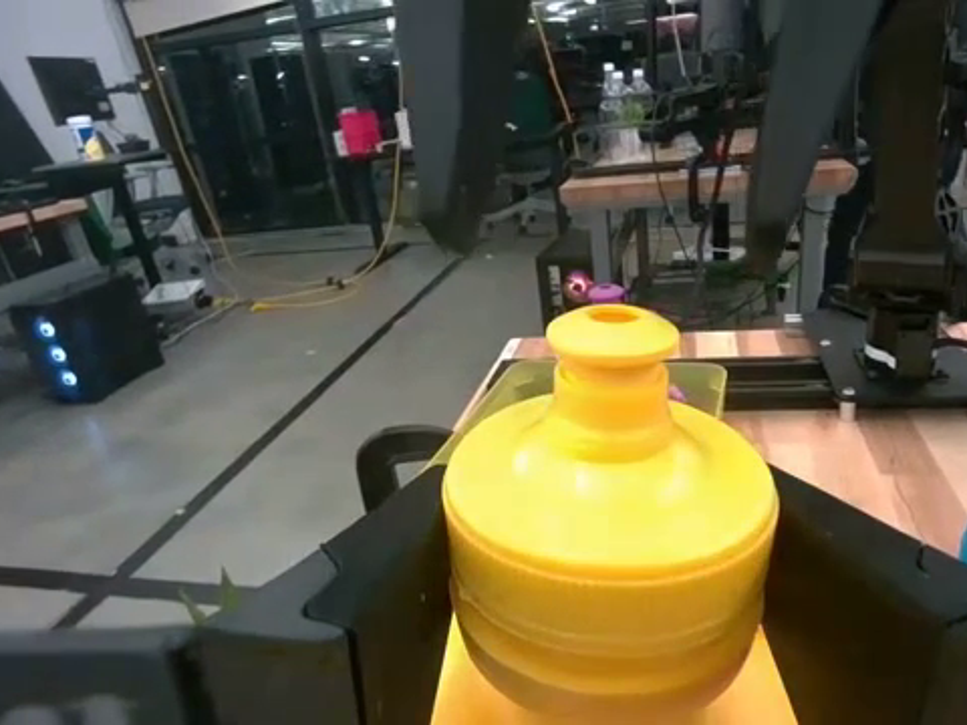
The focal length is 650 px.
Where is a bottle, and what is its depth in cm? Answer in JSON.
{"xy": [605, 506], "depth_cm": 7.5}
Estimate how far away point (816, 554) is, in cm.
7.9
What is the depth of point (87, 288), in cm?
304.8
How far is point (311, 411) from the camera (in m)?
2.681
